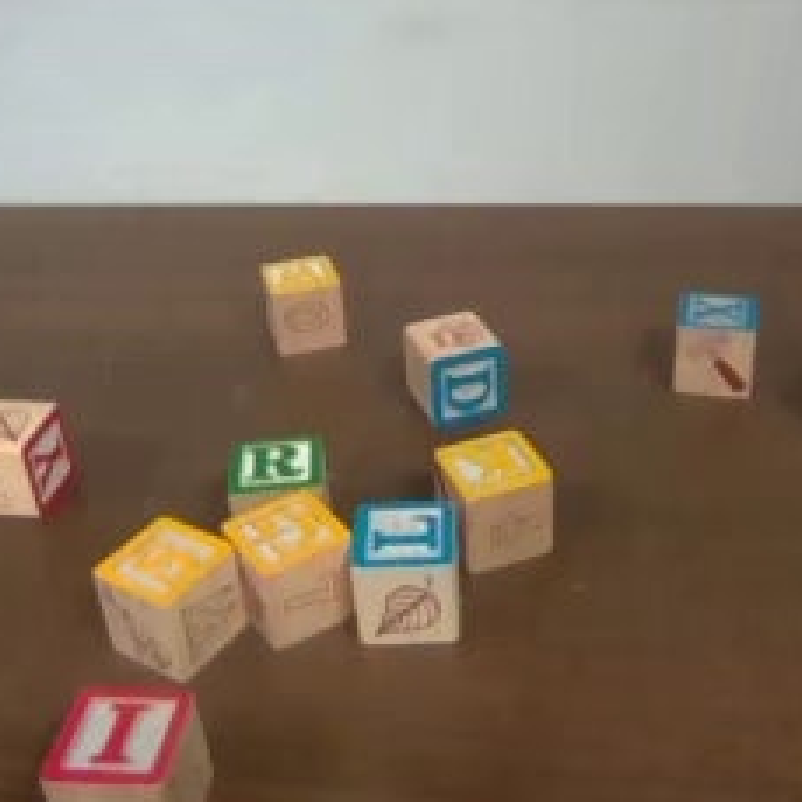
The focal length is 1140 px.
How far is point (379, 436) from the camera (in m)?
0.44
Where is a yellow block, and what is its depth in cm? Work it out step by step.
Pixel: (288, 530)
Edge pixels: (239, 550), (334, 514)
Span in the image = sqrt((334 - 239)^2 + (550 - 514)^2) = 102 px
Physical span: about 3.0 cm
Distance = focal length * physical span / span in the image = 1140 * 3.0 / 102 = 33.5 cm
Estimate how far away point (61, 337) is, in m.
0.52
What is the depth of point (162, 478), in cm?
42.2
